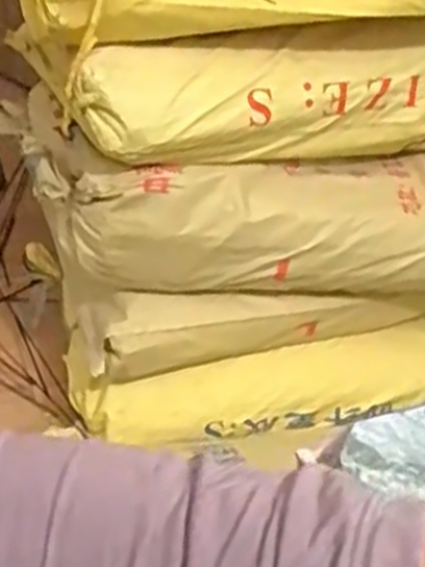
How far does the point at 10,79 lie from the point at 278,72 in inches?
67.92

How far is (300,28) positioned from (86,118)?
0.315 m

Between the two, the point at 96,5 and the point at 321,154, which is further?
the point at 321,154

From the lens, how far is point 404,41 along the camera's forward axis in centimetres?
113.5

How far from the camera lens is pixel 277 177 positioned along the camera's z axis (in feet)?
3.801

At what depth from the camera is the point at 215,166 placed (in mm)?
1111

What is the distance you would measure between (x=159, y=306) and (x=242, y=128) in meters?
0.288

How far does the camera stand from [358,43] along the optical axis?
1.114 meters

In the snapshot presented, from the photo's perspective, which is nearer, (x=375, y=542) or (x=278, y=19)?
(x=375, y=542)

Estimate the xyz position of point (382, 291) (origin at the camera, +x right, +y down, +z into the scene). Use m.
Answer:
(0.255, 0.011, 1.239)

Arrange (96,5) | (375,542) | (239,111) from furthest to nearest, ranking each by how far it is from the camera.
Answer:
(239,111) > (96,5) > (375,542)

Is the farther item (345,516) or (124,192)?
(124,192)

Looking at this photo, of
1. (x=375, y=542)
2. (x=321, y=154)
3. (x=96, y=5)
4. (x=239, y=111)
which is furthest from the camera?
(x=321, y=154)

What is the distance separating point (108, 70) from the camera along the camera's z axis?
0.987 metres

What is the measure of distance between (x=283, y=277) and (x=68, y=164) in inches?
13.47

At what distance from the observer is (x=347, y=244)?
3.855 feet

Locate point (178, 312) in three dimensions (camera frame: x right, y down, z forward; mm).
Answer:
(-48, 40, 1204)

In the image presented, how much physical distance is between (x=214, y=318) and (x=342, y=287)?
0.633 ft

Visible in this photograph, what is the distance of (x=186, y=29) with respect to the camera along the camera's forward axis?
0.998 meters

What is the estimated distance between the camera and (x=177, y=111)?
101.4 centimetres

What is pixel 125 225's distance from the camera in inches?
42.54

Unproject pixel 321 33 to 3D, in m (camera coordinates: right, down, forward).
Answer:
(0.145, -0.333, 1.082)

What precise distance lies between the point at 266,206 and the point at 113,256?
216 mm
